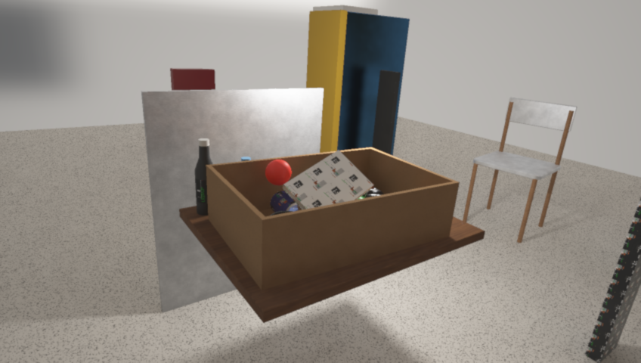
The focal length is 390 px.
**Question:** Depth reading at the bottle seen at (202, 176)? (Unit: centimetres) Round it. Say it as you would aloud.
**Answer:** One hundred sixteen centimetres.

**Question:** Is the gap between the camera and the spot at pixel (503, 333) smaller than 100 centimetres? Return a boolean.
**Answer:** False

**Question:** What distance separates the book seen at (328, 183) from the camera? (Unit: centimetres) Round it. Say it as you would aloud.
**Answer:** One hundred three centimetres.

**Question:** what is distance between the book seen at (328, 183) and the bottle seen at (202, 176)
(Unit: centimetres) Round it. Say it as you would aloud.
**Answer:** Thirty-nine centimetres.

